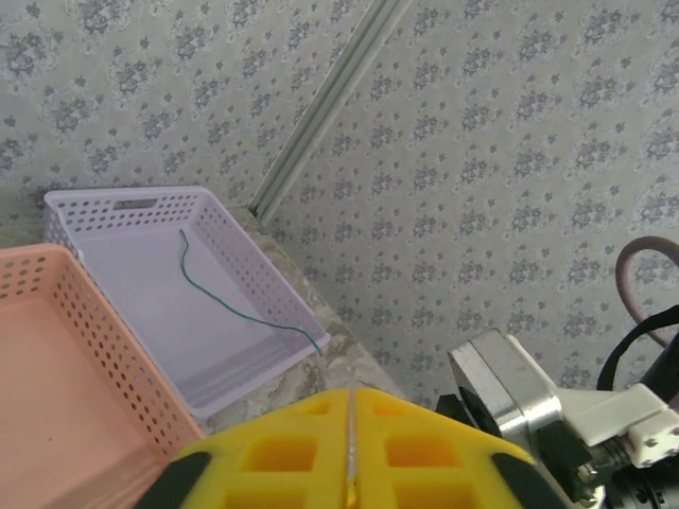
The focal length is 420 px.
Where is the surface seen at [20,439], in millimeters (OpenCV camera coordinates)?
(-301, 171, 382)

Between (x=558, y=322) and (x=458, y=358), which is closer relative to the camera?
(x=458, y=358)

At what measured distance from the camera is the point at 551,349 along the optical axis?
0.67 meters

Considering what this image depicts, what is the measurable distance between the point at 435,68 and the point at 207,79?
1.227 ft

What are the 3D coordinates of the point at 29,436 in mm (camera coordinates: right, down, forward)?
(-297, 170, 387)

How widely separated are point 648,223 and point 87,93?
29.86 inches

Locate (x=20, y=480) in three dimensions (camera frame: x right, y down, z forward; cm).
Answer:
(-28.4, 19.8, 36.2)

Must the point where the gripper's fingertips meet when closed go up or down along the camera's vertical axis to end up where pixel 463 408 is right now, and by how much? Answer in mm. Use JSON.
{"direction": "down", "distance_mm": 41}

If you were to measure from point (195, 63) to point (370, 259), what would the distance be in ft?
1.50

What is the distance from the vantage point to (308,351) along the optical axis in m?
0.57

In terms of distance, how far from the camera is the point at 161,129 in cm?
61.2

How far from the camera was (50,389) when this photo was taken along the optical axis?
0.42m

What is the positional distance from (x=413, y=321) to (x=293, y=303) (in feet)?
0.87

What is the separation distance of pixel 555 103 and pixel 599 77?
0.06m

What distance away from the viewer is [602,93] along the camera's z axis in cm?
58.7

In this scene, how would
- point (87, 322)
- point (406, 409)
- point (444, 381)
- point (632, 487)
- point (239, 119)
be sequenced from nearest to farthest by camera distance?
point (406, 409) → point (632, 487) → point (87, 322) → point (239, 119) → point (444, 381)

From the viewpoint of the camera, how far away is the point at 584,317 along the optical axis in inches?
25.25

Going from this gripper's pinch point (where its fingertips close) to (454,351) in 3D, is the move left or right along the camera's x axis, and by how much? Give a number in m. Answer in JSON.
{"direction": "right", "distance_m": 0.041}

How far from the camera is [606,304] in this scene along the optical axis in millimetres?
623

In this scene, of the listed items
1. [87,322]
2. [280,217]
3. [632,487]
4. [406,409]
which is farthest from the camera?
[280,217]

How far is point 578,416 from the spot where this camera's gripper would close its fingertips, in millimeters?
97

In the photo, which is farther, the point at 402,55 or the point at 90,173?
the point at 402,55

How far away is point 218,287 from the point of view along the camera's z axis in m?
0.67

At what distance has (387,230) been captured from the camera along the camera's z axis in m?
0.80

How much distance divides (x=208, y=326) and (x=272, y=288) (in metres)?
0.11

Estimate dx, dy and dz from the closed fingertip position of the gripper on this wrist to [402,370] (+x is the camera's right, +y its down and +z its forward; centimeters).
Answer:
(11.3, 19.4, 73.1)
